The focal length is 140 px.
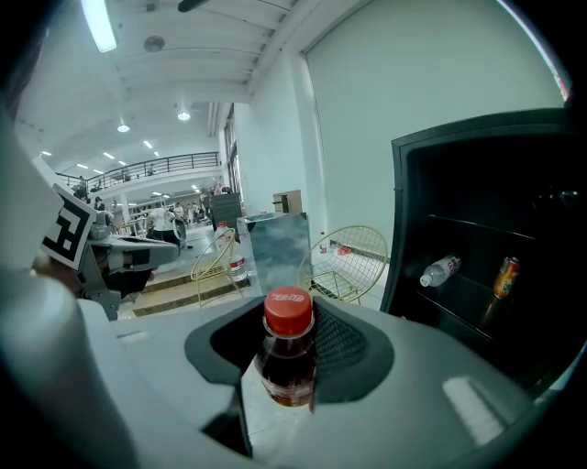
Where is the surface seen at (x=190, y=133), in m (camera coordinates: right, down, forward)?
(-4.492, -4.234, 4.560)

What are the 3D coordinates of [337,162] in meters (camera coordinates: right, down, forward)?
(0.372, -0.548, 1.046)

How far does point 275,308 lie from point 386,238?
102.4 centimetres

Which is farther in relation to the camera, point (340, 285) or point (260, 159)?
point (260, 159)

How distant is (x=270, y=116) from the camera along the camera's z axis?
1.364 m

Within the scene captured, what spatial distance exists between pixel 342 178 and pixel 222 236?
1.352 m

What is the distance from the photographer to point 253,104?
1662mm

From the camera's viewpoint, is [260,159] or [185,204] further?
[185,204]

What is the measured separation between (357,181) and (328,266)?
2.343 feet

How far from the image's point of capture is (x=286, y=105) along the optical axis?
3.538 feet

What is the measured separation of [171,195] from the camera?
518.8 centimetres

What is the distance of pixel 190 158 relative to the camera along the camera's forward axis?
5.277m

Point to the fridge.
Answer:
(478, 174)

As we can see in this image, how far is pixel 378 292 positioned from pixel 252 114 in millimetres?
2666

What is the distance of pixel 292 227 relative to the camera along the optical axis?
112.3cm

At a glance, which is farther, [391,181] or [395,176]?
[391,181]

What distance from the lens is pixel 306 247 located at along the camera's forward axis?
4.040 ft

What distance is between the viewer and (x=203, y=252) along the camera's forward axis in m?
2.002

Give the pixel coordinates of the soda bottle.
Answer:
[286,362]
